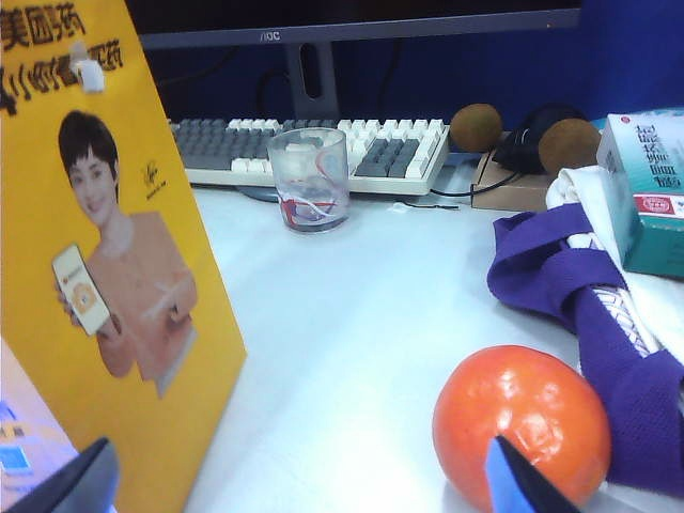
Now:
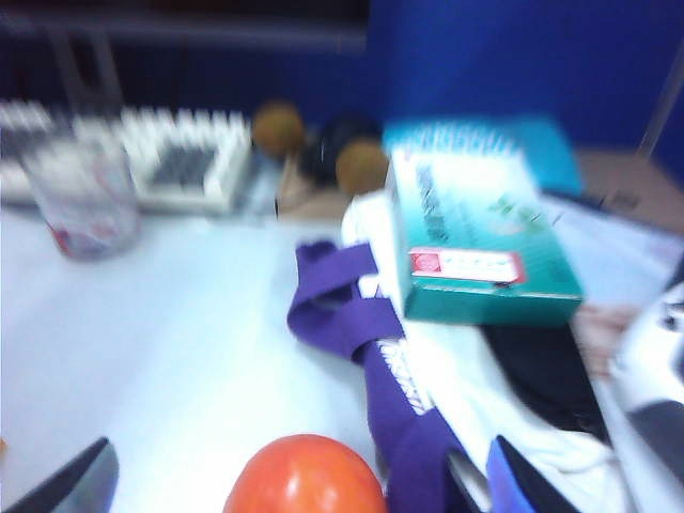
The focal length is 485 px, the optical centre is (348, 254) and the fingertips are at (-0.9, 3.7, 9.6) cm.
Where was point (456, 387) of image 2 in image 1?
out of view
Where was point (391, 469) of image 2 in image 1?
[612, 404]
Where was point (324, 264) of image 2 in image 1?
[528, 223]
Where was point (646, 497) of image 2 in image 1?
out of view
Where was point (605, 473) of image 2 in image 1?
out of view
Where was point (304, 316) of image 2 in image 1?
[504, 278]
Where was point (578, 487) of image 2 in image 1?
out of view
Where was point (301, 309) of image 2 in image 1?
[502, 269]
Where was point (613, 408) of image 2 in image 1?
out of view
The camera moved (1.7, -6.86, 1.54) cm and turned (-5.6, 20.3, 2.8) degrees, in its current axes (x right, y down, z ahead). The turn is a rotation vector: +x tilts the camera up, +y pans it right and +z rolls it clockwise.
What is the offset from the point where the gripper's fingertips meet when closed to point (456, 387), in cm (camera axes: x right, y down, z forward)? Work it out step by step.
In image 1: out of view, so can't triangulate
Estimated depth ≈ 28.7 cm
Right of the camera = (x - centre x) · depth / focal length = (456 - 348) · 28.7 / 485 = 6.4 cm
Down from the camera = (y - centre y) · depth / focal length = (387 - 254) · 28.7 / 485 = 7.9 cm
From the fingertips = (right, down, depth) - fingertips = (6.4, 7.9, 28.7) - (-0.9, 3.7, 9.6) = (7.3, 4.2, 19.1) cm
Is that point where the fingertips would close? no
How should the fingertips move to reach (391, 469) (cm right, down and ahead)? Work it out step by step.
In image 1: (612, 404)
Lens distortion: small
Without the rotation = (612, 404) rotated by (5.6, -20.3, -2.8) degrees = (420, 332)
Disparity in y = 332 - 469 = -137 px
Pixels from centre = 332 - 254 = 78 px
Depth = (focal length · move down - pixels from centre · move ahead) / disparity = (485 · (-6.86) - 78 · 1.54) / (-137) = (-3327.1 - 120.12) / (-137) = -3447.22 / (-137) = 25.2 cm
Right of the camera = (x - centre x) · depth / focal length = (391 - 348) · 25.2 / 485 = 2.2 cm
Down from the camera = (y - centre y) · depth / focal length = (469 - 254) · 25.2 / 485 = 11.2 cm
From the fingertips = (right, down, depth) - fingertips = (2.2, 11.2, 25.2) - (-0.9, 3.7, 9.6) = (3.1, 7.5, 15.6) cm
Is that point where the fingertips would close? no
